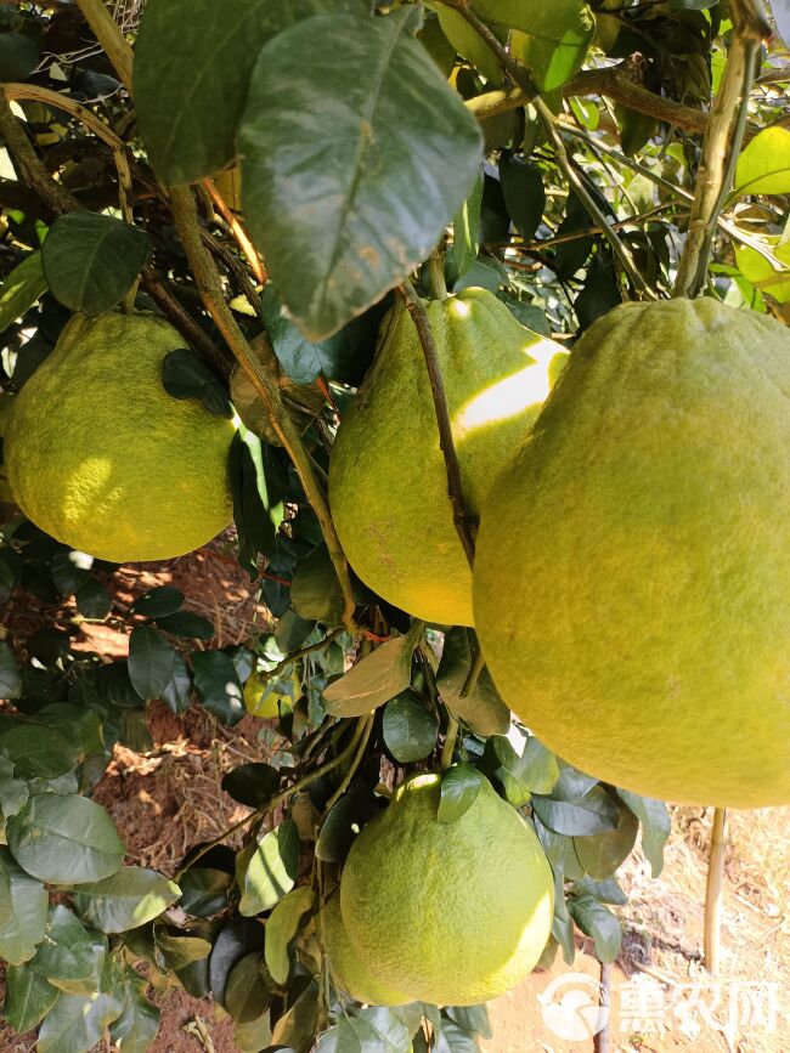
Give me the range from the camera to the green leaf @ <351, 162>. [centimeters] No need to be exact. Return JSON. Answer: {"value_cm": 43}
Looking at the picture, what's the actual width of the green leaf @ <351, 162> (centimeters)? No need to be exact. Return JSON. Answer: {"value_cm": 9}
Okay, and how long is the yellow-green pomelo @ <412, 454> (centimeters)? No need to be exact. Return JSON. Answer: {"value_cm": 17}
